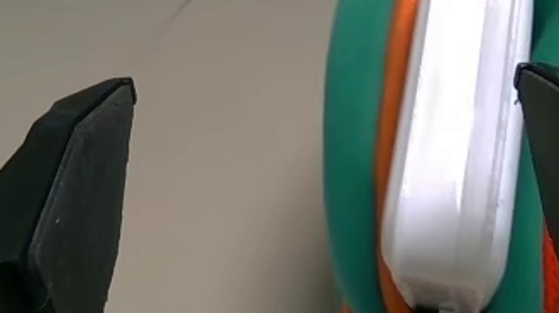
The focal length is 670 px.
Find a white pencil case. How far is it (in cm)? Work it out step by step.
Position in the image: (448, 219)
Opposite edges: (396, 135), (519, 150)
Size in the image = sqrt((519 - 396)^2 + (150 - 135)^2) = 124 px
Real size: about 3.3 cm
Depth = focal length * real size / size in the image = 670 * 3.3 / 124 = 17.8 cm
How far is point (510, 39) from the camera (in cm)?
18.4
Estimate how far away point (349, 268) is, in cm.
22.1
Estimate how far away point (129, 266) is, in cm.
40.3
